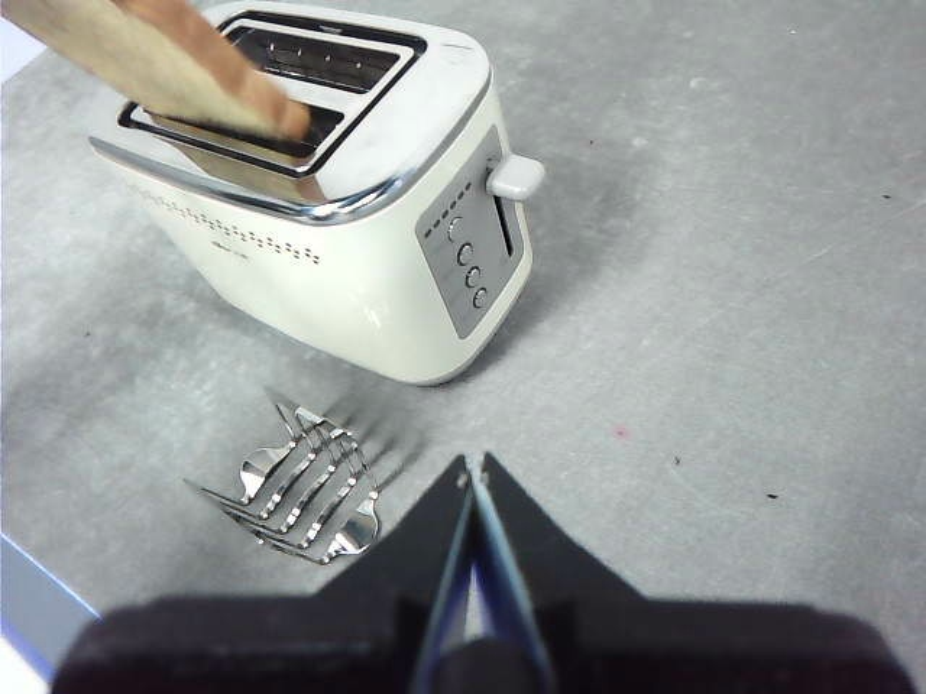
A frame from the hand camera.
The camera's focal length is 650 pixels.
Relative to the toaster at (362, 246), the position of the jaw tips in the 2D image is lower.
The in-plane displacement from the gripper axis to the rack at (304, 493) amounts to 11 centimetres left and 17 centimetres down.
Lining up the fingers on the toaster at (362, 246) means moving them 6 centimetres left and 0 centimetres up.
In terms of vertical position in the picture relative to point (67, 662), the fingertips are further up.
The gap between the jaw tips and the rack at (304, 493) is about 33 centimetres.
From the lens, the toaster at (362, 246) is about 32 centimetres away.
